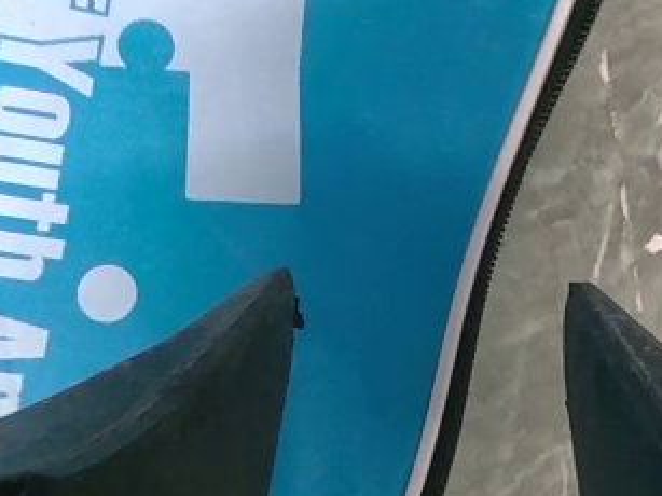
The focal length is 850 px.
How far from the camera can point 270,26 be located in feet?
0.632

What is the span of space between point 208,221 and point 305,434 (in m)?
0.056

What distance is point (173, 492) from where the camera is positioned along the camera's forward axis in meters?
0.093

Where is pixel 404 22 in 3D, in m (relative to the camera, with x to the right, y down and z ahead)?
(0.017, -0.054, 0.198)

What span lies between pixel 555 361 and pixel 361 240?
0.269ft

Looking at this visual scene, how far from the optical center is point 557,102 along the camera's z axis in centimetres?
22.8

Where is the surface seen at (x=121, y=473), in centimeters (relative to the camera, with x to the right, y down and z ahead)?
(-1.8, 2.0, 8.0)

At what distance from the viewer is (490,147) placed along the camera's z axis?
0.682ft

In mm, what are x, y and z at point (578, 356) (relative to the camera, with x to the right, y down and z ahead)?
(39, 17, 129)

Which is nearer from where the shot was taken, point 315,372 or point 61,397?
point 61,397

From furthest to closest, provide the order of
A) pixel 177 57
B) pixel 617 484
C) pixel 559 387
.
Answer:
pixel 559 387
pixel 177 57
pixel 617 484

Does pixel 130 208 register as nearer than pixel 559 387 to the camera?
Yes

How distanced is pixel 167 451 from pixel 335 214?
0.380ft

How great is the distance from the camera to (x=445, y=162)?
0.206 meters

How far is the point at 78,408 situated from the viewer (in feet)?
0.303

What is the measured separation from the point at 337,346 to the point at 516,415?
73mm

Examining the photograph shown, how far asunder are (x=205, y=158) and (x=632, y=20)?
0.127 m

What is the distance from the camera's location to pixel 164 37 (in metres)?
0.190

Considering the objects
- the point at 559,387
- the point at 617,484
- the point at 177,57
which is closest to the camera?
the point at 617,484

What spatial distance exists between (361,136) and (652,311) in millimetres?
114

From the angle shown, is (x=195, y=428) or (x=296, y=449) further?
(x=296, y=449)

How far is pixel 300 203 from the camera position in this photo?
20.0 centimetres

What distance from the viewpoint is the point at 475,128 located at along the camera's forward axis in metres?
0.206
